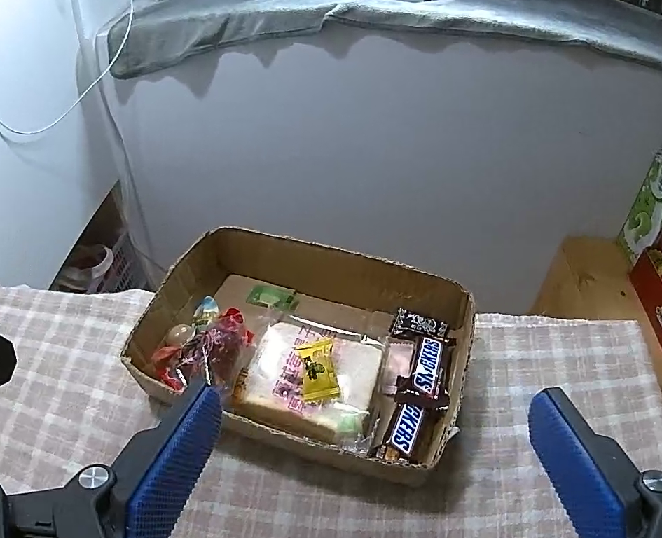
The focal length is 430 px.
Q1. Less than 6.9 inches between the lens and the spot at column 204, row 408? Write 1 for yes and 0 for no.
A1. 1

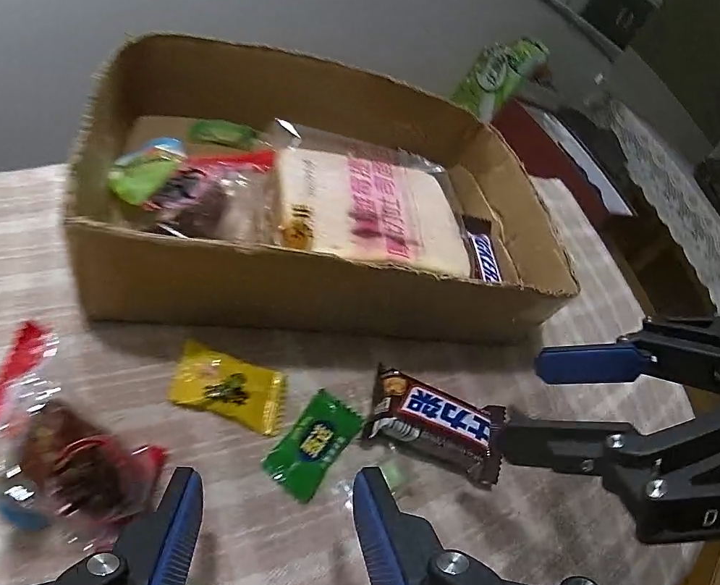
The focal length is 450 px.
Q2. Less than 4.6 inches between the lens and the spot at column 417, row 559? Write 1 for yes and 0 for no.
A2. 1

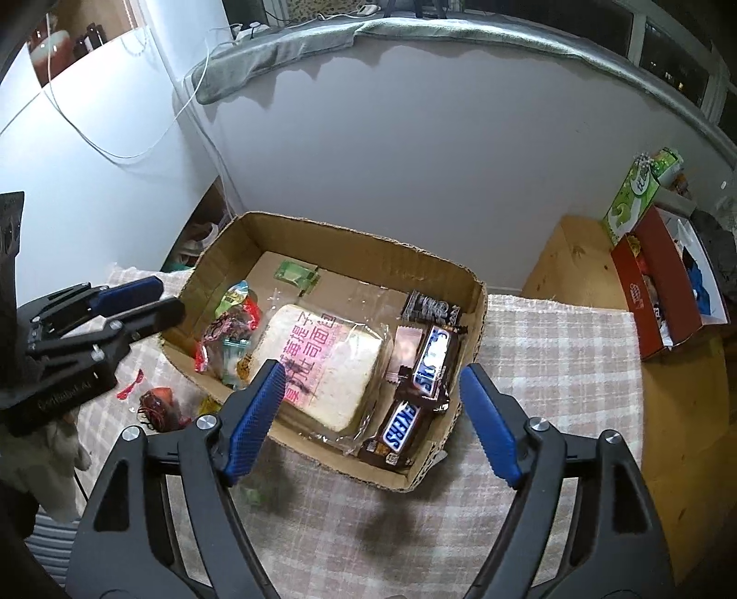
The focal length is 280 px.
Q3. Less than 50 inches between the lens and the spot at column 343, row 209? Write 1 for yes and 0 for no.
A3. 1

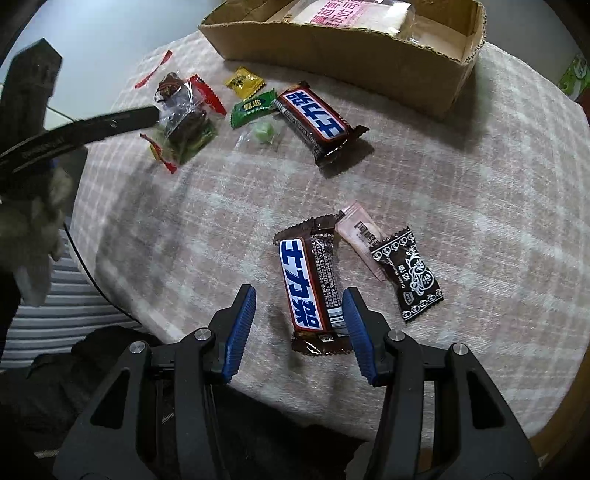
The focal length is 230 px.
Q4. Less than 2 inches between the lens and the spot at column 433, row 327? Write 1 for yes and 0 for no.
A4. 0

